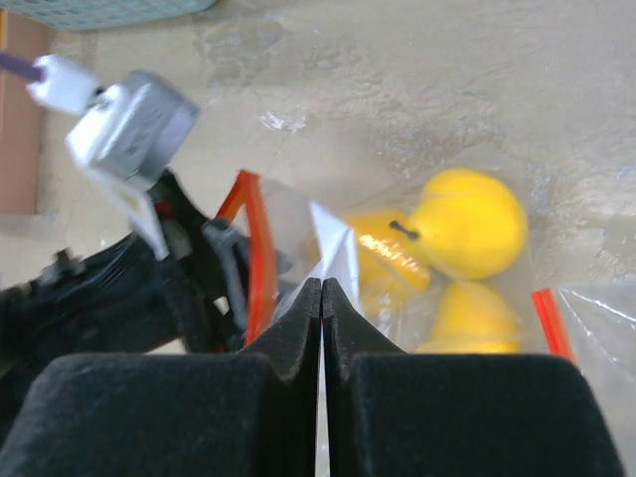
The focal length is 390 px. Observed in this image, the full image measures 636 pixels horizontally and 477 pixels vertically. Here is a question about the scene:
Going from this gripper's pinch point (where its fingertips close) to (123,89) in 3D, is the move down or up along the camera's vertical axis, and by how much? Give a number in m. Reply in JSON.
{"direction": "up", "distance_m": 0.074}

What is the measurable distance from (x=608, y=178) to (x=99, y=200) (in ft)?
1.564

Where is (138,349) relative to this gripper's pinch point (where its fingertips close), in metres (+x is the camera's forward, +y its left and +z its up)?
(0.042, 0.091, -0.036)

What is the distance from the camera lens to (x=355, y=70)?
324 mm

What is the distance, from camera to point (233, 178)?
0.370 meters

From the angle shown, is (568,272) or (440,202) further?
(568,272)

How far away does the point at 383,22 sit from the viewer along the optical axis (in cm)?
31.4

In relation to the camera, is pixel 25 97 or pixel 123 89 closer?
pixel 123 89

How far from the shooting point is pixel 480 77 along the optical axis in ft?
0.956

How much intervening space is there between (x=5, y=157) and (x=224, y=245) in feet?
1.367

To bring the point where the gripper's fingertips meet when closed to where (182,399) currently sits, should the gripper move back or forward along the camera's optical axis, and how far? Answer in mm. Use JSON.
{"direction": "back", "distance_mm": 118}

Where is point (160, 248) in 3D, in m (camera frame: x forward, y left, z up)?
(0.174, 0.073, -0.002)

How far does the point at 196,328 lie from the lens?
0.189m

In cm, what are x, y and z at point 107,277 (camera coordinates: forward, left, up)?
(18.2, 10.2, -1.6)

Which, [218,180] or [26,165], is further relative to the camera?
[26,165]

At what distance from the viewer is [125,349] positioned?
0.187 meters

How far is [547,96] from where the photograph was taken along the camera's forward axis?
27.7cm

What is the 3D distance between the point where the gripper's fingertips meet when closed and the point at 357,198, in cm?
19.0

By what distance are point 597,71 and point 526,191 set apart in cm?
9.2

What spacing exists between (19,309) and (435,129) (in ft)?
0.933

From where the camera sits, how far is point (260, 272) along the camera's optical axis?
0.173m

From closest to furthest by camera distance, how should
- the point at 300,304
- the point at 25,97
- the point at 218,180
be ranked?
the point at 300,304 → the point at 218,180 → the point at 25,97

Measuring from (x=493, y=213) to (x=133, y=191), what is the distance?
207 mm

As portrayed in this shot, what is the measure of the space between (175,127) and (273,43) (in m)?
0.229

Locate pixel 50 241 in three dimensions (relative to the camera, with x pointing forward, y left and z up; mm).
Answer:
(463, 330, 2)

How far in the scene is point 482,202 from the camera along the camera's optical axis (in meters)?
0.250

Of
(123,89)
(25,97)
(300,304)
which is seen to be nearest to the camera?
(300,304)
